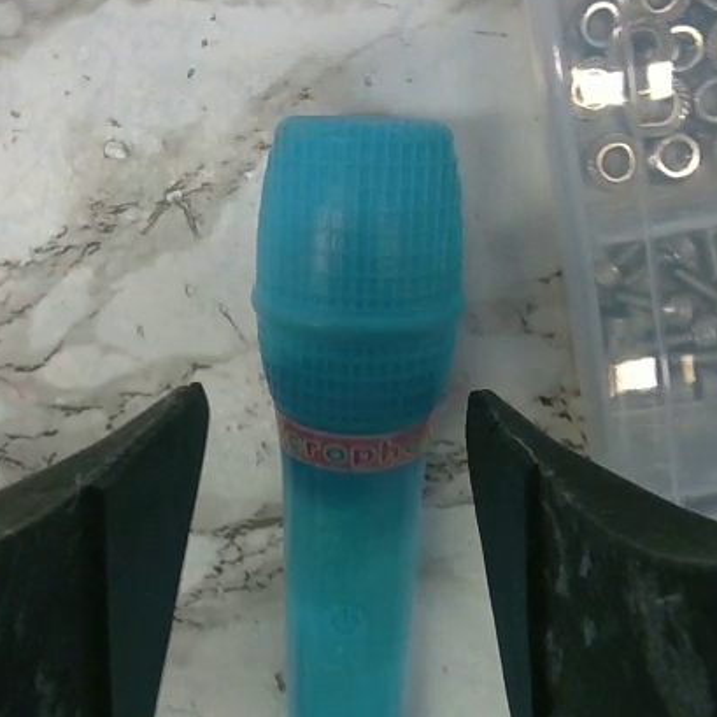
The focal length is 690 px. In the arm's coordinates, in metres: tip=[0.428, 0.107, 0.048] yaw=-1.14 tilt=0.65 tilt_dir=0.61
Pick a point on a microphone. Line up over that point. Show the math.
Microphone: at (353, 400)
Where the gripper would land: (334, 407)
Error right in the picture: about 0.006 m
Error up in the picture: about 0.006 m
Picture right, in the arm's axes = (cos(yaw), sin(yaw)) = (cos(-1.14), sin(-1.14)) = (0.418, -0.909)
Picture up, in the arm's axes = (-sin(yaw), cos(yaw)) = (0.909, 0.418)
Move = error right * picture right + error up * picture up = 0.006 * (0.418, -0.909) + 0.006 * (0.909, 0.418) = (0.008, -0.003) m
Goal = tip + move = (0.428, 0.107) + (0.008, -0.003) = (0.436, 0.104) m
Length of the move = sqrt(0.008^2 + (-0.003)^2) = 0.009 m
Lined up already (within 0.02 m)? 0.009 < 0.02, so yes
